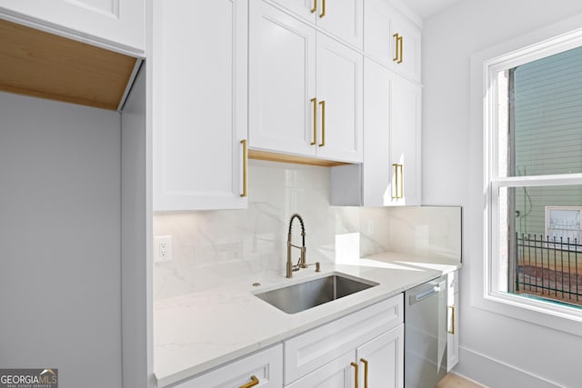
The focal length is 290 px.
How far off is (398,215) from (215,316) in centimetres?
187

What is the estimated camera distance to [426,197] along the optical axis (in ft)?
7.86

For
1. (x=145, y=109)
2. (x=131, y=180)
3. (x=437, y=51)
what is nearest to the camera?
(x=145, y=109)

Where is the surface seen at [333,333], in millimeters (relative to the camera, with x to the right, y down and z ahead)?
(182, 602, 1266)

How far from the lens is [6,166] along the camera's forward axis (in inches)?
41.9

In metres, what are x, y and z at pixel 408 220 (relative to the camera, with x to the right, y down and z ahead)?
(1.00, 0.22, 2.49)

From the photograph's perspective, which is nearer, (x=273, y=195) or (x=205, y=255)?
(x=205, y=255)

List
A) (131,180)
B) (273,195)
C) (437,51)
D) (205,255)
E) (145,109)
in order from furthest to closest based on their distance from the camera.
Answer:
1. (437,51)
2. (273,195)
3. (205,255)
4. (131,180)
5. (145,109)

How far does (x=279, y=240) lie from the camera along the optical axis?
184 centimetres

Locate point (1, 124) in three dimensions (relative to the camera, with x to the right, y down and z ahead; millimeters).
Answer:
(-1041, -252, 1058)

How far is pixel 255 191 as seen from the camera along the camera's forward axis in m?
1.72

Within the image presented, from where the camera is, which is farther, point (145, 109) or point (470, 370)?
point (470, 370)

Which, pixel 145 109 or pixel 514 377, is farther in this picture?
pixel 514 377

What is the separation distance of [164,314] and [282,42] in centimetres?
136

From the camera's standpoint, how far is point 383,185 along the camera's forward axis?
2037 mm

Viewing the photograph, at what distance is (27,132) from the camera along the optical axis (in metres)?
1.11

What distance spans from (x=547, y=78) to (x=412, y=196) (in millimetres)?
1109

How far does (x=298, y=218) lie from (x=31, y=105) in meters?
1.34

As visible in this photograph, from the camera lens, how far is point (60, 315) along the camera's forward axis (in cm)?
117

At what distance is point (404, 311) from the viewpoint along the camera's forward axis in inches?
64.9

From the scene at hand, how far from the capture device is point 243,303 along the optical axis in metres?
1.34

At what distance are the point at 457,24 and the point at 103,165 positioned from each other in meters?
2.57

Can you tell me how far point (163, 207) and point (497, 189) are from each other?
7.07 ft
